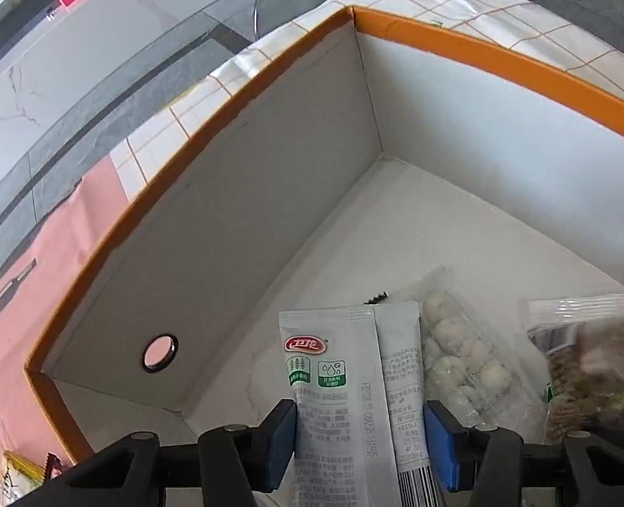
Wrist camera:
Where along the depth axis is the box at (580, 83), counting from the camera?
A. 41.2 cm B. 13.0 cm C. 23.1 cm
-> B.
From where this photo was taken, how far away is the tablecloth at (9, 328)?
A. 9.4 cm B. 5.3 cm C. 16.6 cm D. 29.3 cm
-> D.
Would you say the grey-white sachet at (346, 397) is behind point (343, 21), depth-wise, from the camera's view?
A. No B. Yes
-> A.
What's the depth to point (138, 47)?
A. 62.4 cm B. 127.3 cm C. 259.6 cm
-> B.
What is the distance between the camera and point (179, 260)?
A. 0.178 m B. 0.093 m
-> A.
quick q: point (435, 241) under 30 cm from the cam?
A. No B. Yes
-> B.
